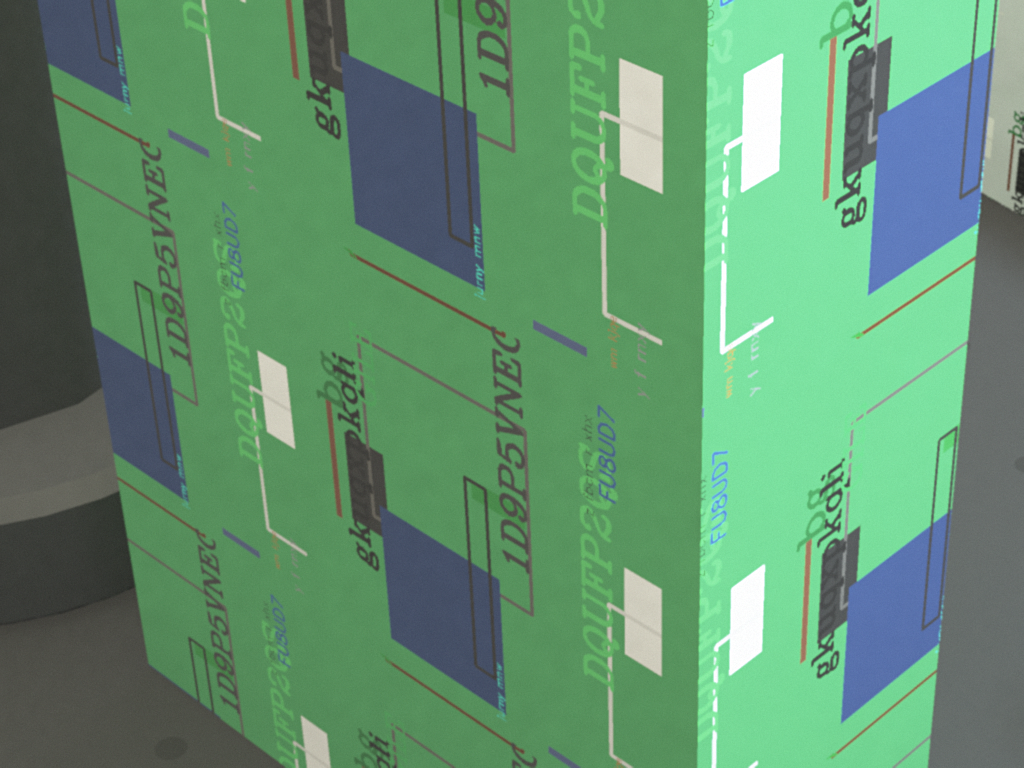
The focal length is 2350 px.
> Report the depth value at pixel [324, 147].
0.375 m.
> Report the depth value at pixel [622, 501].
0.359 m.
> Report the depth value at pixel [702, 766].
0.377 m.
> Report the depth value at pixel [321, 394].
0.409 m.
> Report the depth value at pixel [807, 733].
0.399 m.
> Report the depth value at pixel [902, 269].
0.360 m.
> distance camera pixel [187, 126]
0.402 m.
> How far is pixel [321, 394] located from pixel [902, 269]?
0.107 m.
